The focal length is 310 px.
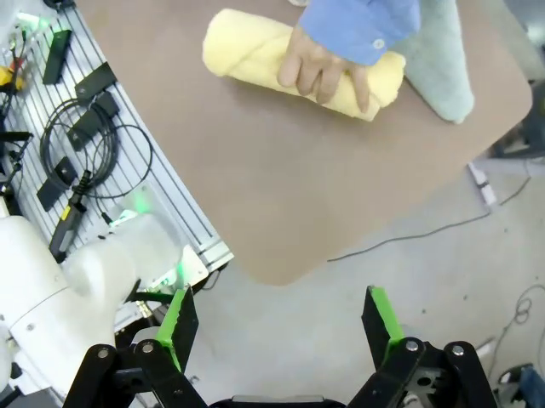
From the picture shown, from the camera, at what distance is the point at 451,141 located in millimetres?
414

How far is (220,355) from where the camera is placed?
1.527 m

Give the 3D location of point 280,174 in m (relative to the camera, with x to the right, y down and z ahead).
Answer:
(0.011, -0.053, 0.448)

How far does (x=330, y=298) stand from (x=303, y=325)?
7.82 inches

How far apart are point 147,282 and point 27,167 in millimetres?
524

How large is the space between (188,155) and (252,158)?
10.0 centimetres

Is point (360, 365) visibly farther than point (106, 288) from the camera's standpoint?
Yes

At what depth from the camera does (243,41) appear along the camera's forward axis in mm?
316

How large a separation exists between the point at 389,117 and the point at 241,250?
0.988 ft

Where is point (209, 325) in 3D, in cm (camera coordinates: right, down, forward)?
(-32.9, 59.9, 150.4)

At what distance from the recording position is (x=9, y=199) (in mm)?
653

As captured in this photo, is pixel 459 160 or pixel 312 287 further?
pixel 312 287

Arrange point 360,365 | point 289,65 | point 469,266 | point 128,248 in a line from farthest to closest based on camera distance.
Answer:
point 360,365 > point 469,266 > point 128,248 > point 289,65

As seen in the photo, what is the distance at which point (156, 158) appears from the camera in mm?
612

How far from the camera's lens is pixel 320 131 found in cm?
43.2

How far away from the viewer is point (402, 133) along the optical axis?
0.420m

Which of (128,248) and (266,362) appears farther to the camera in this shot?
(266,362)

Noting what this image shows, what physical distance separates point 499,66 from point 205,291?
146.5cm

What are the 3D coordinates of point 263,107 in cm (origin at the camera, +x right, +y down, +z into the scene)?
(-1.4, -15.1, 43.5)

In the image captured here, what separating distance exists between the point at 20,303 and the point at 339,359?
60.43 inches

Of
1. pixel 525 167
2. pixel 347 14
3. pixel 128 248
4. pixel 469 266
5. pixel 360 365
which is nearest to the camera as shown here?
pixel 347 14

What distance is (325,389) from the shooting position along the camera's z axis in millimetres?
1507

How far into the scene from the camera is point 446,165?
0.420 meters
